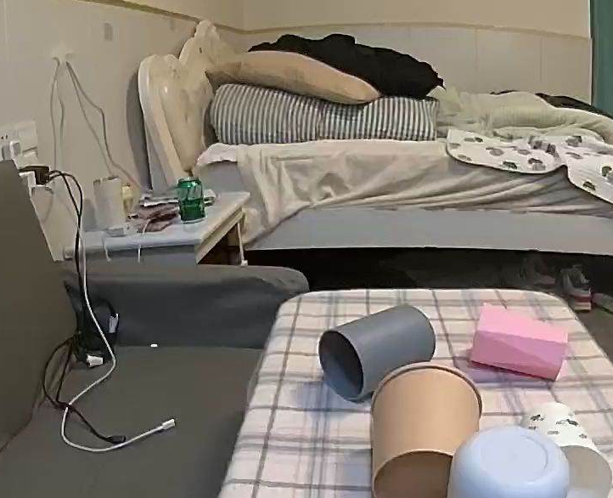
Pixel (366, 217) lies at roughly 5.6 feet from the camera.
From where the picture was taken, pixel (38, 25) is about 3.8 feet away.
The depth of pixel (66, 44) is 4.2 feet.
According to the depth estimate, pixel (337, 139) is 5.9 feet from the camera.
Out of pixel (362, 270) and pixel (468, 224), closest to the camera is pixel (468, 224).
